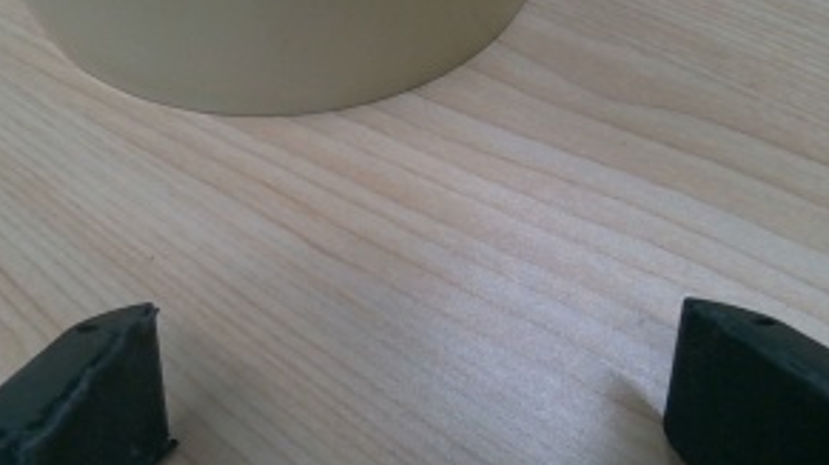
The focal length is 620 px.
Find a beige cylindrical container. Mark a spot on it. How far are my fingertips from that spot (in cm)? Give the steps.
Where the fingertips would meet: pixel (412, 323), depth ≈ 11.2 cm
Beige cylindrical container: pixel (237, 29), depth ≈ 11.4 cm
Ahead = object depth - fingertip depth = 11.4 - 11.2 = 0.2 cm
Right of the fingertips ≈ -3.2 cm
Down from the fingertips ≈ -5.4 cm
Distance = sqrt(ahead^2 + right^2 + down^2) = sqrt(0.2^2 + (-3.2)^2 + (-5.4)^2) = 6.3 cm
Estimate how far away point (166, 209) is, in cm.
12.2
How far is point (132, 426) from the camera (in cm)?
6.9
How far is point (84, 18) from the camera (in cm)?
12.2
